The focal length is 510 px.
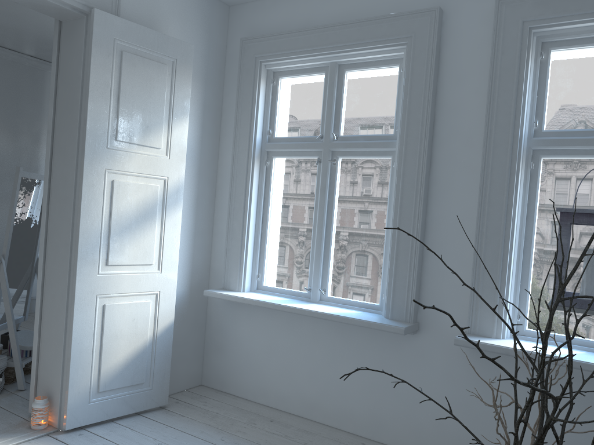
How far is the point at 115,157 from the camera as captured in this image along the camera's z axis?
295 centimetres

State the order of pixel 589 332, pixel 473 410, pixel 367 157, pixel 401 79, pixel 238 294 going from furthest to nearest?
pixel 238 294, pixel 367 157, pixel 401 79, pixel 473 410, pixel 589 332

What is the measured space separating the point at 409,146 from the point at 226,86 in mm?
1543

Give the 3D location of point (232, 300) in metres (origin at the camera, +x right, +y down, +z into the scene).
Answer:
(-0.43, 0.45, 3.41)

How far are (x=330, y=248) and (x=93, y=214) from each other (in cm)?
145

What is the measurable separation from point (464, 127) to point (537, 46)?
1.75 feet

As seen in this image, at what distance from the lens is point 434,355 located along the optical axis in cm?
290

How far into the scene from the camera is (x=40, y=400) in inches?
112

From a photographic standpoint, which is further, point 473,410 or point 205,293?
point 205,293

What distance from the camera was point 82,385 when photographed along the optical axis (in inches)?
114

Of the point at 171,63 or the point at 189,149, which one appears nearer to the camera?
the point at 171,63

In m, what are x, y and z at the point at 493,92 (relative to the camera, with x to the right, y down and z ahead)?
(1.03, -0.73, 2.70)

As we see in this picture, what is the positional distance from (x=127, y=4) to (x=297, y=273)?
197 centimetres

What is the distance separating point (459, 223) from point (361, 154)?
0.77 m

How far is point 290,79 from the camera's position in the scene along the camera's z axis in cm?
357

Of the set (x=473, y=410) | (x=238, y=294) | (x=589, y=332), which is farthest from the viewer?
(x=238, y=294)

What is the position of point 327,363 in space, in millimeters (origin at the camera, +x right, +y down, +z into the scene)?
(194, 835, 3273)

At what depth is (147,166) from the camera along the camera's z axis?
310 cm

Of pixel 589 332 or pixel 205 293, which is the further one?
pixel 205 293

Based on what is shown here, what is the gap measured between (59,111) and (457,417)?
283cm

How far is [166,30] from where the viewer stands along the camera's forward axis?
330 centimetres

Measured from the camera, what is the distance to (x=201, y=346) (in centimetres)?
381

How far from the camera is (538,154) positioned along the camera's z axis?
2.69 m
